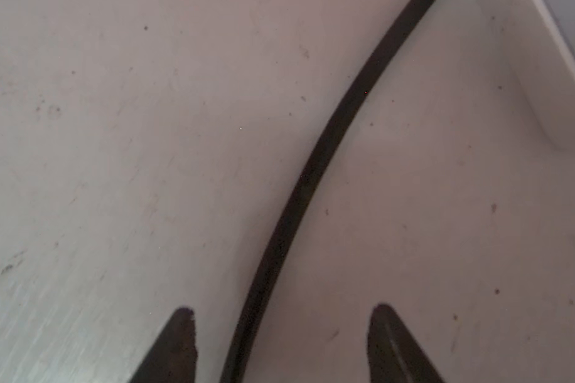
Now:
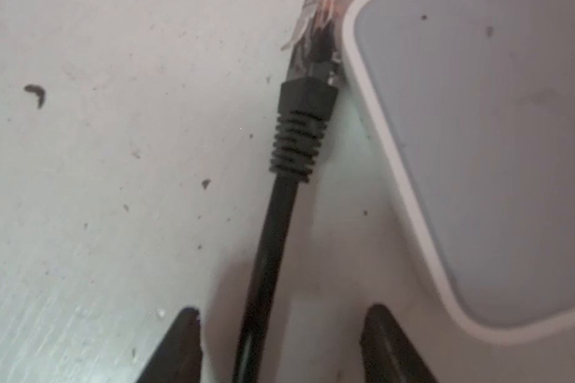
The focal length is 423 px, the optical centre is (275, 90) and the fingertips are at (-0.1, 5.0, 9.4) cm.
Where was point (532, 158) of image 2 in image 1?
out of view
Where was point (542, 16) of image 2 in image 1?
out of view
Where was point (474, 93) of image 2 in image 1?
out of view
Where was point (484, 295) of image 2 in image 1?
out of view
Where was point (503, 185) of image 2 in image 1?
out of view
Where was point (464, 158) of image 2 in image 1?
out of view
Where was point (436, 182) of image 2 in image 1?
out of view
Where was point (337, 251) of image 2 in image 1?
[481, 119]
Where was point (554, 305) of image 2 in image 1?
out of view
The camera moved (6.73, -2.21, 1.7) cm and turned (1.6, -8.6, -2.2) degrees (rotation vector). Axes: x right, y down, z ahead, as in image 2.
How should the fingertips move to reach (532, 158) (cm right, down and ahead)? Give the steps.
Same point in image 1: out of view, so can't triangulate
Estimated depth: about 8.0 cm
Right of the camera = (x - centre x) * depth / focal length = (532 - 275) * 8.0 / 423 = 4.9 cm
Down from the camera = (y - centre y) * depth / focal length = (158 - 90) * 8.0 / 423 = 1.3 cm
Offset = (right, down, depth) - fingertips = (4.9, 1.3, 8.0) - (-0.1, 5.0, 9.4) = (5.0, -3.7, -1.4) cm
Between the fingers? no
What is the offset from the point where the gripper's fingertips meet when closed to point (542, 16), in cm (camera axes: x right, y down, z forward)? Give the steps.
Same point in image 1: out of view, so can't triangulate
Estimated depth: about 8.5 cm
Right of the camera = (x - centre x) * depth / focal length = (542 - 275) * 8.5 / 423 = 5.4 cm
Down from the camera = (y - centre y) * depth / focal length = (16 - 90) * 8.5 / 423 = -1.5 cm
Offset = (right, down, depth) - fingertips = (5.4, -1.5, 8.5) - (-0.1, 5.0, 9.4) = (5.5, -6.5, -0.9) cm
Between the fingers? no
